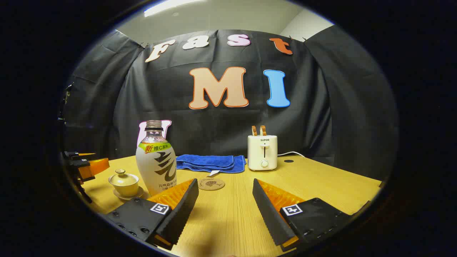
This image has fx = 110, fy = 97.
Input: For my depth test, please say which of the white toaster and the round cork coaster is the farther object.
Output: The white toaster
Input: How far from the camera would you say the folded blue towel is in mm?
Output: Roughly 575 millimetres
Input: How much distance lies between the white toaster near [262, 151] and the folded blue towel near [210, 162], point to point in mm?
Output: Roughly 281 millimetres
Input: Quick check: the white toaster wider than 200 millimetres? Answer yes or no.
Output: No
